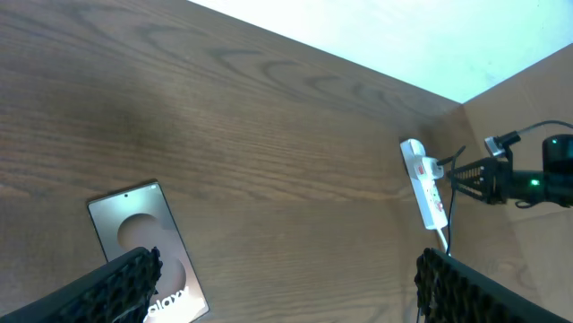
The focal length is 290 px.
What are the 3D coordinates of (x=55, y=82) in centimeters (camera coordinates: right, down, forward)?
(-27.2, -9.2, 33.4)

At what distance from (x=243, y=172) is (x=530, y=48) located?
2.828ft

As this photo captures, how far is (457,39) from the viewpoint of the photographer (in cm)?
70.4

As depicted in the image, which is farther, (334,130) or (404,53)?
(404,53)

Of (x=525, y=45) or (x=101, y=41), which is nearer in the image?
(x=101, y=41)

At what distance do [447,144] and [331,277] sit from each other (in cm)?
59.7

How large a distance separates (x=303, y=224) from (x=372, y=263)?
152mm

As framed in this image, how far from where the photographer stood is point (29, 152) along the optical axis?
29.7cm

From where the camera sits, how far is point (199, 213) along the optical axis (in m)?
0.37

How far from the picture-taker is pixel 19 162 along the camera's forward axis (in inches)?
11.42

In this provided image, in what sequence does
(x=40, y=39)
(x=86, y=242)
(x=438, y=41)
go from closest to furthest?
(x=86, y=242) → (x=40, y=39) → (x=438, y=41)

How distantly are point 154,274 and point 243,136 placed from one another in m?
0.36

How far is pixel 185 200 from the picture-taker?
1.206ft

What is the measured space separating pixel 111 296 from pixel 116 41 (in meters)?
0.42

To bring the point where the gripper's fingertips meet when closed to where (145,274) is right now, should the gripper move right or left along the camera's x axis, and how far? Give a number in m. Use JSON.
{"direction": "left", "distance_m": 0.047}

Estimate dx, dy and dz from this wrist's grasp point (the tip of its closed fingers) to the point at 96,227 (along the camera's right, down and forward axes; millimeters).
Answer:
(-199, 34, 204)

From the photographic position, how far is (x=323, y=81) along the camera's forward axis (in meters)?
0.62

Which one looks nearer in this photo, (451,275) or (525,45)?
(451,275)

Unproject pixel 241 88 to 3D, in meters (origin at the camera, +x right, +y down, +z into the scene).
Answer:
(-0.080, -0.123, 0.487)

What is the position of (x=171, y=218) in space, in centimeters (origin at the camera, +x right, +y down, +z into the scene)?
(-13.8, 6.6, 34.1)

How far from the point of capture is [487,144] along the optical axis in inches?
22.47

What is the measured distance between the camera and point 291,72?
57.5 cm

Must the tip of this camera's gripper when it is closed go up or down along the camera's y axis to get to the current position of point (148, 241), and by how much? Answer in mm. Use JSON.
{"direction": "down", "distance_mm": 54}

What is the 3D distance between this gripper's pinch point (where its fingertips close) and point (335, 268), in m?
0.39

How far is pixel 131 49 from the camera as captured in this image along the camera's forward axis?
1.322 ft

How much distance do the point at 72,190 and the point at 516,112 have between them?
1.09 metres

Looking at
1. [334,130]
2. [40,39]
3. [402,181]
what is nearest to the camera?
[40,39]
